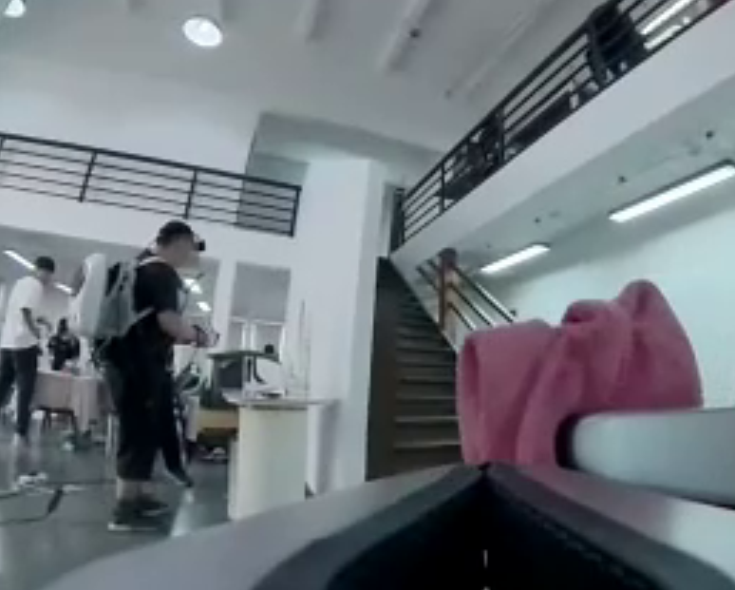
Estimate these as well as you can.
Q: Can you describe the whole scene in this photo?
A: The photo shows a large, bright indoor space with white walls, an upper level edged by dark railings, and a staircase leading up. A person in dark clothes and a cap, wearing a backpack, stands on the left, with someone in a white top further back. In the foreground, a pink cloth is draped over a pale surface near dark, angular parts at the bottom edge.
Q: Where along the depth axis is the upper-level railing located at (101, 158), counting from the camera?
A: It's roughly 558 cm from the lens.
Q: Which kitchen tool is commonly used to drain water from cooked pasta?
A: A colander
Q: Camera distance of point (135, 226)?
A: I'd say 556 cm.
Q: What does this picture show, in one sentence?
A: It shows a tilted view of a big white-walled hall with people standing on the left, a staircase behind, and a pink cloth close to the camera on the right.
